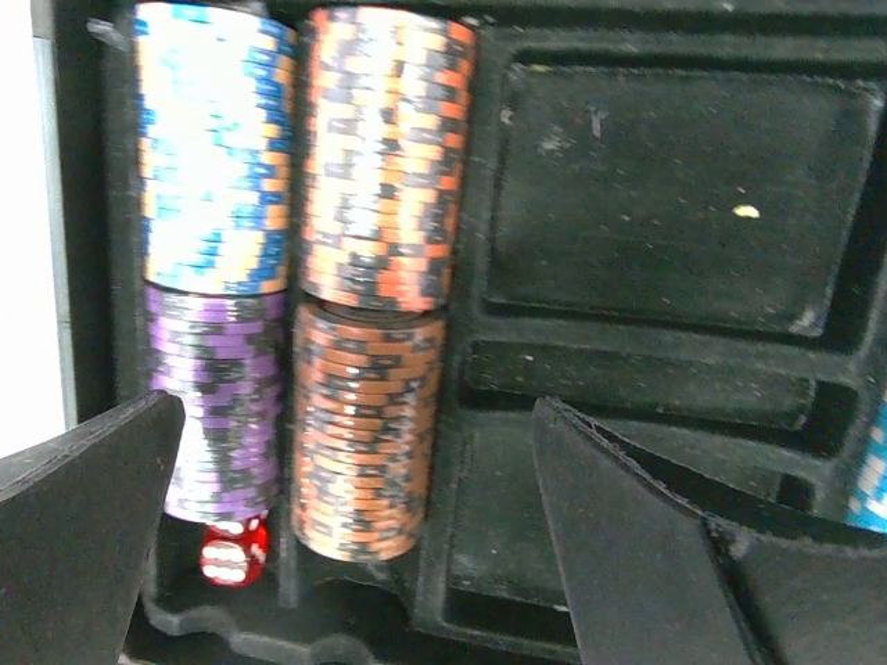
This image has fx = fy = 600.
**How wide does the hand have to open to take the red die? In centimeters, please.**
Probably around 2.2 centimetres.

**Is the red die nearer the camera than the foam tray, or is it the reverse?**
The foam tray sits closer.

